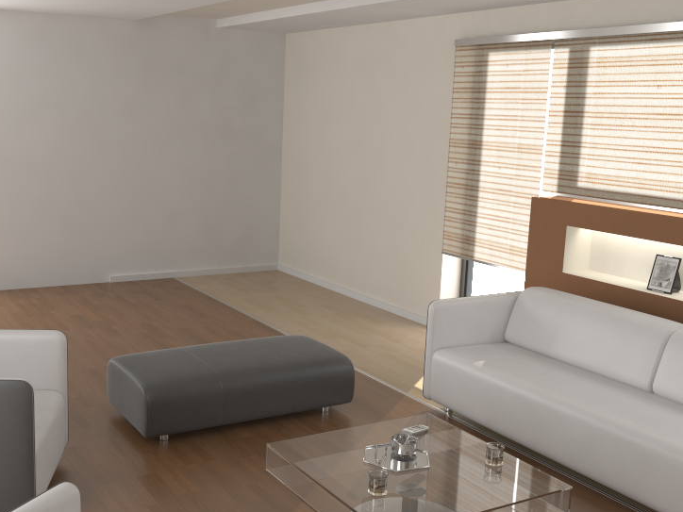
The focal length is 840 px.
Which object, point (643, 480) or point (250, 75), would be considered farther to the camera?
point (250, 75)

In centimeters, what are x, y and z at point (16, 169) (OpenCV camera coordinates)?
(-295, -79, 744)

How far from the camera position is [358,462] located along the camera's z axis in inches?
138

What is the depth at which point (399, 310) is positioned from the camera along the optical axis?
7.32m

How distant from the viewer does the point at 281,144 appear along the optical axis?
8.91 m

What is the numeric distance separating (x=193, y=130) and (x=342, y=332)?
2907 mm

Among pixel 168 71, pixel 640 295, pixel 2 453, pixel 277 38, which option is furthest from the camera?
pixel 277 38

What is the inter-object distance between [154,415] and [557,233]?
9.74 ft

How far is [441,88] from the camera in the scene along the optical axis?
672 centimetres

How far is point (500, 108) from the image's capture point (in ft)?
20.2

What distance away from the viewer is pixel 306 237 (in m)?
8.61

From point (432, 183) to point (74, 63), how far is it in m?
3.48

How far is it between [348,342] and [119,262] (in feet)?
9.49

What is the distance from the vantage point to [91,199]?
7871 millimetres

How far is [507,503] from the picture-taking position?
322 centimetres

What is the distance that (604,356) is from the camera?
4.64 metres

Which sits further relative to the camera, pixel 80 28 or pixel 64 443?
pixel 80 28

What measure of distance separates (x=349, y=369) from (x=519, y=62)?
2.61 meters

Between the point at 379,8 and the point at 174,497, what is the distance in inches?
159

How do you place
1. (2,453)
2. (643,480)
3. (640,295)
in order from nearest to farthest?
(2,453) < (643,480) < (640,295)

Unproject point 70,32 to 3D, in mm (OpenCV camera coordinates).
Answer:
(-2478, -2044, 7505)

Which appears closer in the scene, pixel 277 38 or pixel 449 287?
pixel 449 287

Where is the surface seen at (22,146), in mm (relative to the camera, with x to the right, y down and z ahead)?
(-2898, -994, 7432)
